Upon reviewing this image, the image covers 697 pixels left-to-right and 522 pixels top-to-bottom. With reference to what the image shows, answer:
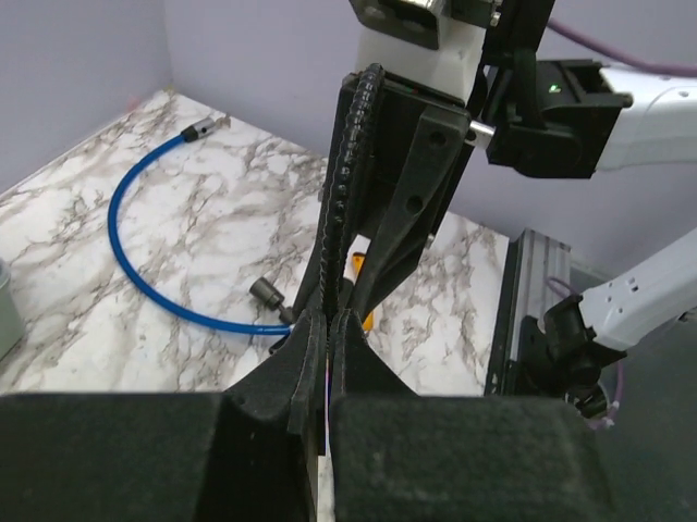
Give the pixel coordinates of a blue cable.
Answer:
(138,280)

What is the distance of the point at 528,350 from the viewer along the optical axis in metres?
0.605

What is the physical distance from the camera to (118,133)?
2.329ft

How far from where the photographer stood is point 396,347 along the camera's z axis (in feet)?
1.906

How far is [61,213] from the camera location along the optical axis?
22.97 inches

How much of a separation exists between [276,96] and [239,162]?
15.4cm

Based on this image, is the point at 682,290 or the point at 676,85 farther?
the point at 682,290

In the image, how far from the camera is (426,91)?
206 mm

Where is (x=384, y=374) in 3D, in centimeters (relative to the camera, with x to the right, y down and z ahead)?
(0.7, 2.2, 8.8)

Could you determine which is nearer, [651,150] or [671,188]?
[651,150]

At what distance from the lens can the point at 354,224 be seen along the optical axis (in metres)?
0.260

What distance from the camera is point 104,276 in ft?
1.773

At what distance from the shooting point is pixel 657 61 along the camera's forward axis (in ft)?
1.815

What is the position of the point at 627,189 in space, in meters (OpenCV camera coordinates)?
(0.448, -0.124, 0.686)

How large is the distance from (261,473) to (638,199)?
80.9 centimetres

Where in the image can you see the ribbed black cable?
(343, 185)

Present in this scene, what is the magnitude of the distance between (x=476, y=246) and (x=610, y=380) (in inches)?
11.38

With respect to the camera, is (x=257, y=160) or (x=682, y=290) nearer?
(x=682, y=290)

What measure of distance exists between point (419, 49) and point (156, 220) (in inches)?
20.72
